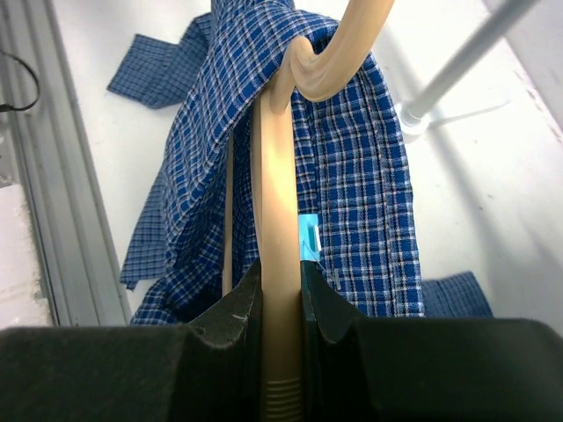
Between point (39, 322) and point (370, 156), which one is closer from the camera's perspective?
point (370, 156)

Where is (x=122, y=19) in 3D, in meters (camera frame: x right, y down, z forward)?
(-0.238, -0.290, 0.510)

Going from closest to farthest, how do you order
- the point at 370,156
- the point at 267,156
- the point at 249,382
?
the point at 249,382 → the point at 267,156 → the point at 370,156

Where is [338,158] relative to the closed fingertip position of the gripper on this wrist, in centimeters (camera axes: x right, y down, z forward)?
(2.7, -4.8, 0.4)

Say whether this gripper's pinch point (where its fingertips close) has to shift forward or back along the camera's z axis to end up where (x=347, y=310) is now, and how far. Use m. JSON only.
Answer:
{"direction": "back", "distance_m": 0.061}

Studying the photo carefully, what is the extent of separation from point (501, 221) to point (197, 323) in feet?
1.763

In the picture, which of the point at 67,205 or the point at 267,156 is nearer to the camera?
the point at 267,156

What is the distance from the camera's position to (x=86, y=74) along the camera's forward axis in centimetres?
48.0

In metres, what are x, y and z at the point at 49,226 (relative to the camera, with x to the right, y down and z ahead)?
(-0.291, 0.016, 0.429)

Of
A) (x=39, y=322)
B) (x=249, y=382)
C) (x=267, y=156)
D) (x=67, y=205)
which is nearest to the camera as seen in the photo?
(x=249, y=382)

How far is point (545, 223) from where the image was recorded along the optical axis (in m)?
0.504

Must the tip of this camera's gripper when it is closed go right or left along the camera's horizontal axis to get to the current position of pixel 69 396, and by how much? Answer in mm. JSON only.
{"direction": "left", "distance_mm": 16}

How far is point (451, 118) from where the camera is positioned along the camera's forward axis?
1.711ft

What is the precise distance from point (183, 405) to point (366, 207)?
0.125 m

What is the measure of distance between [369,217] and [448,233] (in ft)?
1.260

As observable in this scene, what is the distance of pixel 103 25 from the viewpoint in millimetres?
503

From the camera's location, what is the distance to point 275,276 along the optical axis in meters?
0.108

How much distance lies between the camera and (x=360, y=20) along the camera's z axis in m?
0.075

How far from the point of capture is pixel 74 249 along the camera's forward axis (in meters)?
0.424

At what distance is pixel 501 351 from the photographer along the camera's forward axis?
3.1 cm

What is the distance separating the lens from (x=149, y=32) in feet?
1.672

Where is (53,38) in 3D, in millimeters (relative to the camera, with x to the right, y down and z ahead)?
(-334, -257, 500)

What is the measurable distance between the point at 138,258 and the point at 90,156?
158 millimetres

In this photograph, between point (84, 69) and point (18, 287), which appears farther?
point (84, 69)

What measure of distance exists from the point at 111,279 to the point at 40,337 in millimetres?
429

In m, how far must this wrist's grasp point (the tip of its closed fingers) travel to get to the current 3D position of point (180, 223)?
0.049

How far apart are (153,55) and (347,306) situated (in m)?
0.522
